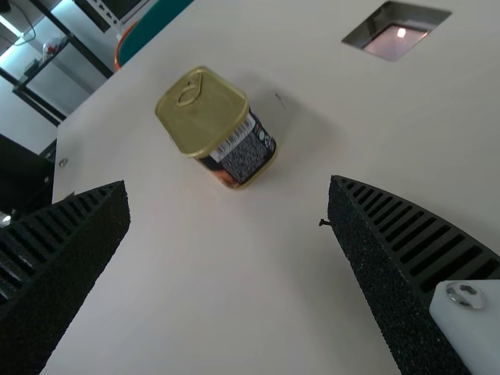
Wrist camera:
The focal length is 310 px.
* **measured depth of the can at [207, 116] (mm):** 210
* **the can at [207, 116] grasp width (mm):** 52
